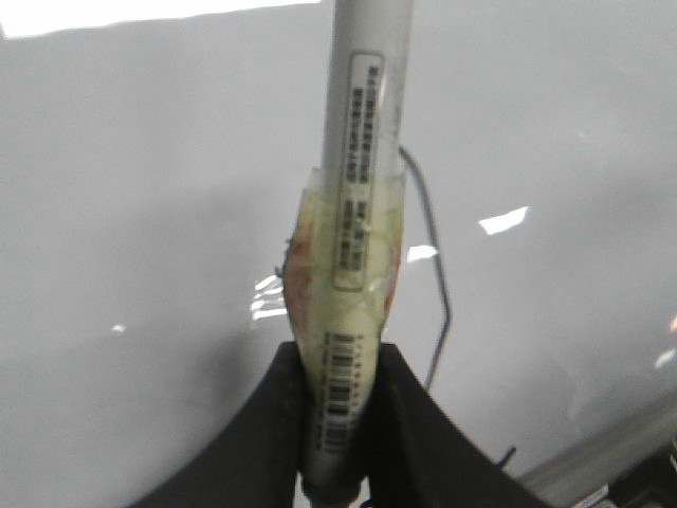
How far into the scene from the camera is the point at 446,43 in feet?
0.695

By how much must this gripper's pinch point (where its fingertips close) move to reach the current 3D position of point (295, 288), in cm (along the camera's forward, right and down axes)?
(-1.3, -0.8, -2.2)

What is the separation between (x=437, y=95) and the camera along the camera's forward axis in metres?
0.207

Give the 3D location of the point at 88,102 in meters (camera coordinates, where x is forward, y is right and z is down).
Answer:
(0.149, -0.071, -0.037)

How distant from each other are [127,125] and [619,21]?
0.245 metres

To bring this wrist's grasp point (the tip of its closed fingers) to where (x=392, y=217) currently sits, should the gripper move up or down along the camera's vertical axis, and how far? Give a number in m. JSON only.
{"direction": "up", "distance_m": 0.036}

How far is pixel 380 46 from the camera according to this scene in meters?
0.088

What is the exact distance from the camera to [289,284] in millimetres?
105

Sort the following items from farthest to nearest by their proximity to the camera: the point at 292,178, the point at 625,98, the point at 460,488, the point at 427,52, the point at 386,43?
1. the point at 625,98
2. the point at 427,52
3. the point at 292,178
4. the point at 386,43
5. the point at 460,488

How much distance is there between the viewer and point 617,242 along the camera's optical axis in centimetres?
25.5

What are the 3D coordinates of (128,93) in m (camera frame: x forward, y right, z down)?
(0.154, -0.062, -0.041)

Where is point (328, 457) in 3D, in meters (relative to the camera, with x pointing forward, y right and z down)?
(0.099, -0.002, 0.042)

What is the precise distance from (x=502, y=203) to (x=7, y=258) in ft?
0.581

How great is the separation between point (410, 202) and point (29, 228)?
4.90 inches

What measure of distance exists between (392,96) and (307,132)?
0.093 metres

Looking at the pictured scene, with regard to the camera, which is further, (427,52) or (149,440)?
(427,52)

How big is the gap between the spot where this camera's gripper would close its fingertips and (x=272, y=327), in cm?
5.7

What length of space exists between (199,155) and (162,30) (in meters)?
0.039

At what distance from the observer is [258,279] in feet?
0.552

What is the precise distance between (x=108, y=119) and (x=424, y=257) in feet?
0.387

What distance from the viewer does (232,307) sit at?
0.164 m

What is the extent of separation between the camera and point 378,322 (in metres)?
0.096

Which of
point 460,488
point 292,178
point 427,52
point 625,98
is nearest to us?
point 460,488

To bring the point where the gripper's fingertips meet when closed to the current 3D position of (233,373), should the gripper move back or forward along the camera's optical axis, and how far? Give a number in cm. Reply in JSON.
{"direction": "forward", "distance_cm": 4.7}

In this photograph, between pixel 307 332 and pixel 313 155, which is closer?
pixel 307 332

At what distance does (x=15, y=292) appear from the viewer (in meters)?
0.137
